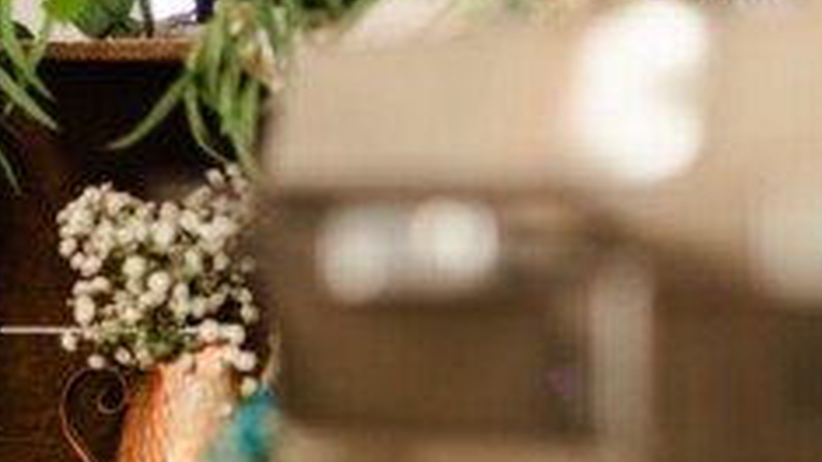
d(the baby's breath sprig seen at x=159, y=274, the copper vase seen at x=166, y=435)	0.2 ft
the wooden crate seen at x=22, y=323 to the point at x=355, y=320 straight line	1.9 ft
d(the point at x=676, y=208, the point at x=127, y=68)	2.2 ft
distance from camera to the point at x=127, y=68	5.5 ft
the wooden crate depth from viewpoint	5.6 ft
measured depth of the copper vase	5.4 ft
